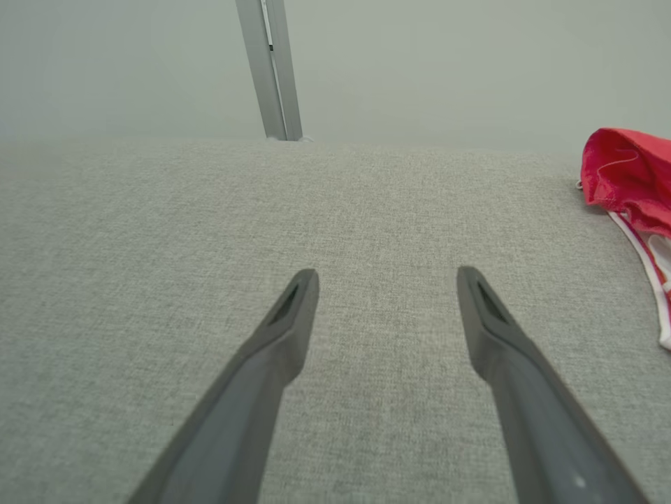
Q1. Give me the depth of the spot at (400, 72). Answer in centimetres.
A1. 57.1 cm from the camera.

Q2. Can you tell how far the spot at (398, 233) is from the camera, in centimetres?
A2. Depth: 20.9 cm.

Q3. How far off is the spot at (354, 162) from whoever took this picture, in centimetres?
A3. It's roughly 29.3 cm from the lens.

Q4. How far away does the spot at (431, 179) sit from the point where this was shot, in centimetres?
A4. It's about 26.3 cm away.

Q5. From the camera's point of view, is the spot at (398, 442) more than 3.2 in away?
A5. yes

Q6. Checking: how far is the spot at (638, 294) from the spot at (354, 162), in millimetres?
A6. approx 216 mm

